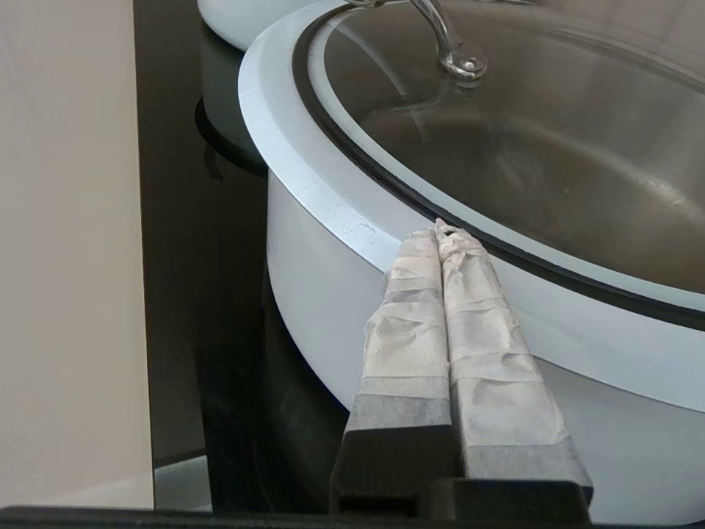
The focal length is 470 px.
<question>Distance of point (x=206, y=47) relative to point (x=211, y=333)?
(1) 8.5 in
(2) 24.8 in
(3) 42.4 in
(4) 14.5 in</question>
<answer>4</answer>
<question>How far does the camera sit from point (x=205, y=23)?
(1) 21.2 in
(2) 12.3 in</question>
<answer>1</answer>
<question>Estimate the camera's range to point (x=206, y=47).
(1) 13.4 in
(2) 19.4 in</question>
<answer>2</answer>
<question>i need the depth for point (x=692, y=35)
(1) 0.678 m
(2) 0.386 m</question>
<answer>2</answer>
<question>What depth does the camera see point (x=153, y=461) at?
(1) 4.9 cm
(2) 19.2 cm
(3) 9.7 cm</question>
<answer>2</answer>
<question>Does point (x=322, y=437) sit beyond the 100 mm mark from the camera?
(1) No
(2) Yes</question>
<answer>2</answer>
